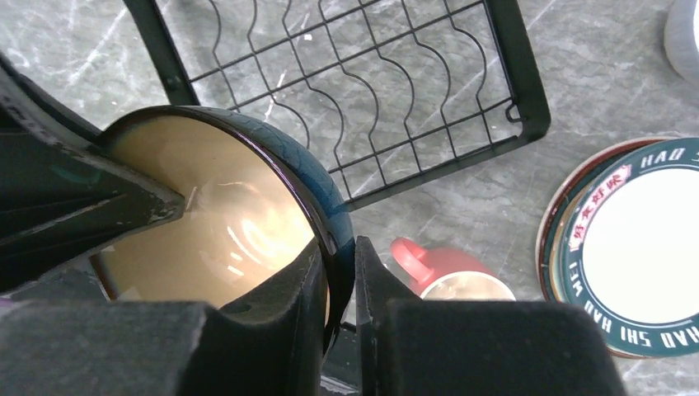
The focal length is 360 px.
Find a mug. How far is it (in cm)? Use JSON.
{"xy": [450, 276], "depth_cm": 27.2}
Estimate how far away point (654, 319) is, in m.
0.336
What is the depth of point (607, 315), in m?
0.334
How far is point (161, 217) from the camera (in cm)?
17.3
